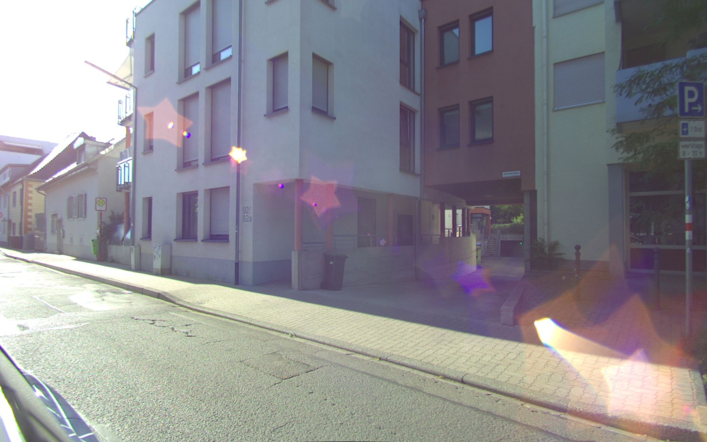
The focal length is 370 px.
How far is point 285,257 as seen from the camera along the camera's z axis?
1069 cm

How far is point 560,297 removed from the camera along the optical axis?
25.9 ft

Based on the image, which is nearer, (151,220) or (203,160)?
(203,160)

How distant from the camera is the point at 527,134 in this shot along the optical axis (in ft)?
37.4

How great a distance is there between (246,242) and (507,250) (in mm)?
39295

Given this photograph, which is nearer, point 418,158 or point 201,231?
point 201,231

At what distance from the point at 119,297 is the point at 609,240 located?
13.8 metres

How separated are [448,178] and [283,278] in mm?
6658

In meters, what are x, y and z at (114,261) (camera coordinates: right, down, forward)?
(-10.95, 1.91, 17.23)

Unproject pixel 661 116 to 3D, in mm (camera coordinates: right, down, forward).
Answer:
(6015, -1916, 7054)

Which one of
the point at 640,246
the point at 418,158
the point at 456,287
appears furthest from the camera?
the point at 456,287

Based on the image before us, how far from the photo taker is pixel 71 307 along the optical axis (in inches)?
338

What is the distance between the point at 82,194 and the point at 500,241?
3460 cm

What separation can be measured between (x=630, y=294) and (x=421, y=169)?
294 inches

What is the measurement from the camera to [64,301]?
943 cm

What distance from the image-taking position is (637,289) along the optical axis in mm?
8320

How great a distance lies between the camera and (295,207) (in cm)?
1103

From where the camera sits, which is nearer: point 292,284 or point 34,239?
point 292,284

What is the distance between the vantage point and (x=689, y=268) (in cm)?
931

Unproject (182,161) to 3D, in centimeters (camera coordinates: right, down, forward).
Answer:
(-573, -196, 1267)

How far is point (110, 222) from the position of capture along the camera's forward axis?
60.7 ft

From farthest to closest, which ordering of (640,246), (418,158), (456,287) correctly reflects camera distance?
(456,287), (418,158), (640,246)

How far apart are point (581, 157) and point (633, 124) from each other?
7.73ft
